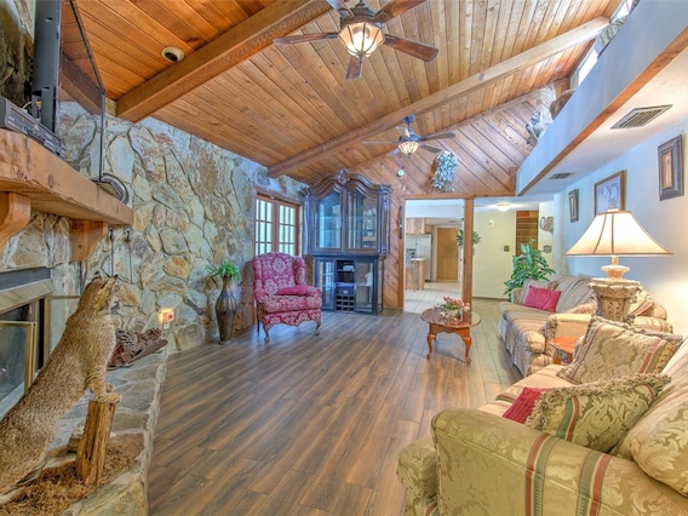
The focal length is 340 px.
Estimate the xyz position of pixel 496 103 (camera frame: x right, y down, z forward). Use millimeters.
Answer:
(2464, -2490, 5332)

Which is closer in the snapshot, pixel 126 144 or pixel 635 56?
pixel 635 56

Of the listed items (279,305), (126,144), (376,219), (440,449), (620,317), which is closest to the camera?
(440,449)

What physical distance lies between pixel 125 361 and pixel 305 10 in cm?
275

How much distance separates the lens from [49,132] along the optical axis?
141 centimetres

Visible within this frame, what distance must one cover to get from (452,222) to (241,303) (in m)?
8.15

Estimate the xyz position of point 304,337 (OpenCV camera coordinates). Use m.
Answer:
(-0.49, 1.01, 4.29)

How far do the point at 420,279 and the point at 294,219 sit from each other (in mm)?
4674

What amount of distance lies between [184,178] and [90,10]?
172 centimetres

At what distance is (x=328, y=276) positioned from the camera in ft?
20.2

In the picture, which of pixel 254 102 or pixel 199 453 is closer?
pixel 199 453

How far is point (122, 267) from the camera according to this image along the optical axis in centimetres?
309

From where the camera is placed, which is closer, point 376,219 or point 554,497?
point 554,497

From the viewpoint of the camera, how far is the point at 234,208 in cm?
451

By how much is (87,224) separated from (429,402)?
9.06 feet

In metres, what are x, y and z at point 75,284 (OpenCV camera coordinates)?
(-1.94, 0.19, 2.53)

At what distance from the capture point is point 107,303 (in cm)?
142

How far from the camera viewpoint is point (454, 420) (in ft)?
3.22

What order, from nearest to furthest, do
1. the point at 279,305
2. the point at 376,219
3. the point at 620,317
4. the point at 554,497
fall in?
1. the point at 554,497
2. the point at 620,317
3. the point at 279,305
4. the point at 376,219

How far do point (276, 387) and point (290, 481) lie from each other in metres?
1.15

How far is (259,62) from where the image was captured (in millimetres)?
2918

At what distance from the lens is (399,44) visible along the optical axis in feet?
7.41

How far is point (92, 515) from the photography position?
3.98ft
